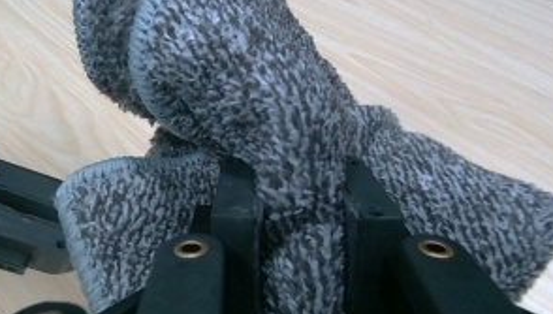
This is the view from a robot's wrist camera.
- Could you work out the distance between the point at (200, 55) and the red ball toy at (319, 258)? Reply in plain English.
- This image doesn't seem to have a red ball toy in it.
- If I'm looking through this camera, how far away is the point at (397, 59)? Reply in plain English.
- The camera is separated from the point at (397, 59) by 311 millimetres.
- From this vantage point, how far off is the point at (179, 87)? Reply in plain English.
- The point at (179, 87) is at a depth of 82 millimetres.
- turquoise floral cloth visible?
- no
